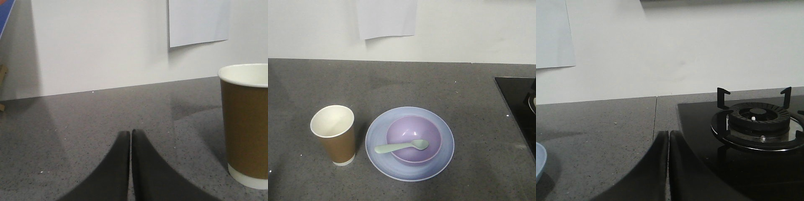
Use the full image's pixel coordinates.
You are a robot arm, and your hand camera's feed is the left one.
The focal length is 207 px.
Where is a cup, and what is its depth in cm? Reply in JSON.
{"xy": [246, 125], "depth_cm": 21.7}
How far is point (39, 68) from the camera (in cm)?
65.9
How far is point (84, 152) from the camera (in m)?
0.33
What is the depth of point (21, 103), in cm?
59.8
